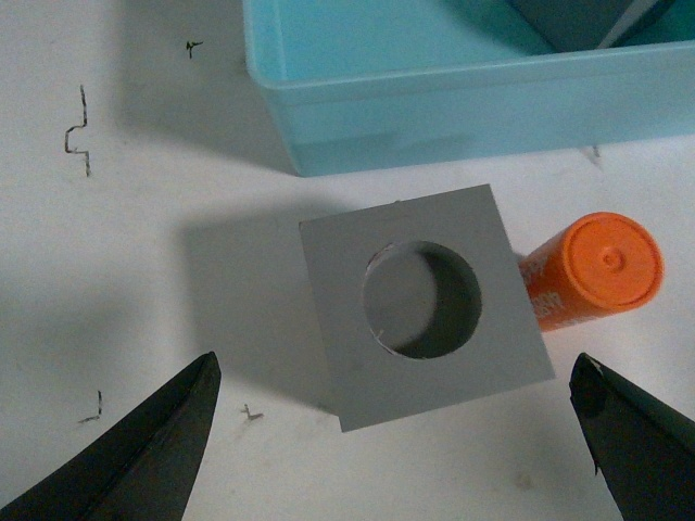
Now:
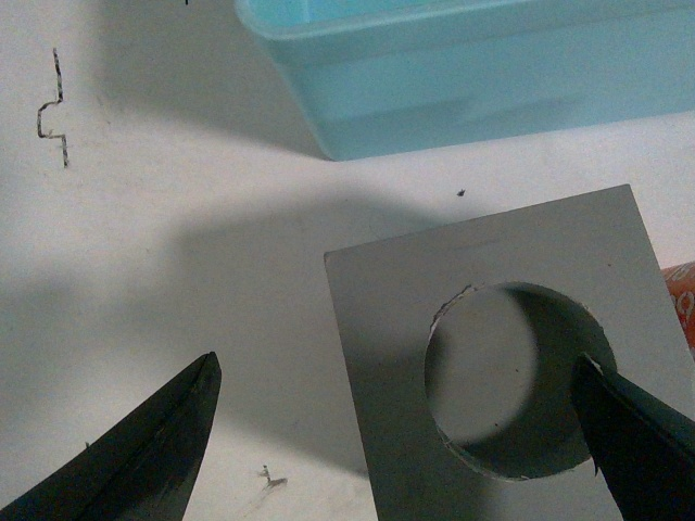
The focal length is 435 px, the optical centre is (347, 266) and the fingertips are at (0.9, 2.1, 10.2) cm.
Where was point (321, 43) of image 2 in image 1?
[300, 93]
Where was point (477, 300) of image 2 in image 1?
[398, 257]
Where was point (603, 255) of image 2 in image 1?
[472, 226]
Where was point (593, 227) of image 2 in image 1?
[466, 209]
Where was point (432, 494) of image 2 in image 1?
[367, 371]
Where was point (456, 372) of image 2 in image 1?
[384, 304]
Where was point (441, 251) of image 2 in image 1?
[373, 221]
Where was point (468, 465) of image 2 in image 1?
[390, 350]
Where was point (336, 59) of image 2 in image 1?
[308, 103]
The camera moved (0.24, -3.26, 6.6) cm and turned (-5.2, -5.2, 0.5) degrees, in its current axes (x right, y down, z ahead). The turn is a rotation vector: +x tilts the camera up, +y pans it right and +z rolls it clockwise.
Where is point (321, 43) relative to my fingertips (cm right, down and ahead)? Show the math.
Match in image 1: (300, 93)
Lens distortion: small, but the shift is too small to rely on once the turn is undone
Estimated depth ≈ 11.6 cm
Right of the camera = (x − centre x) × depth ÷ focal length = (321 − 347) × 11.6 ÷ 435 = -0.7 cm
Down from the camera = (y − centre y) × depth ÷ focal length = (43 − 266) × 11.6 ÷ 435 = -5.9 cm
From the fingertips = (right, down, depth) − fingertips = (-0.7, -5.9, 11.6) − (0.9, 2.1, 10.2) = (-1.6, -8.0, 1.4) cm
Is that point where the fingertips would close? no
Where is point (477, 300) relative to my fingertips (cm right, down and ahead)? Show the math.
Match in image 1: (398, 257)
Lens distortion: small
With the camera's turn undone = (398, 257) rotated by (5.2, 5.2, -0.5) degrees = (439, 216)
Parallax in y = 216 − 300 = -84 px
Pixels from centre = 216 − 266 = -50 px
Depth = (focal length × move down − pixels from centre × move ahead) ÷ parallax = (435 × (-3.26) − (-50) × 6.6) ÷ (-84) = (-1418.1 − (-330)) ÷ (-84) = -1088.1 ÷ (-84) = 13.0 cm
Right of the camera = (x − centre x) × depth ÷ focal length = (477 − 347) × 13.0 ÷ 435 = 3.9 cm
Down from the camera = (y − centre y) × depth ÷ focal length = (300 − 266) × 13.0 ÷ 435 = 1.0 cm
From the fingertips = (right, down, depth) − fingertips = (3.9, 1.0, 13.0) − (0.9, 2.1, 10.2) = (3.0, -1.1, 2.8) cm
Is that point where the fingertips would close? no
